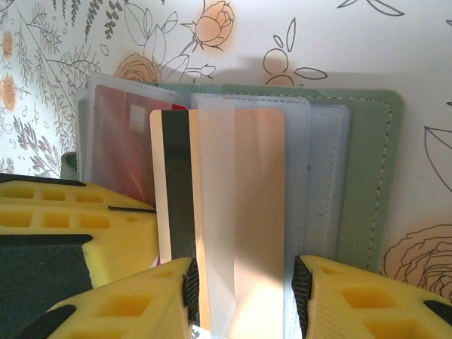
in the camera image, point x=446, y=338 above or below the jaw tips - below
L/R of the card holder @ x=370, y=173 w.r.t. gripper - right
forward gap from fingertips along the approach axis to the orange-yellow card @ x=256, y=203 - 0.007 metres
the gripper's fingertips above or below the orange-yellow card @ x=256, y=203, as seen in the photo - below
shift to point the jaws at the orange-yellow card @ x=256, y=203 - 0.003 metres to the right, 0.020 metres up
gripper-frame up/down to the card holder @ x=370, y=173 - 0.032 metres up
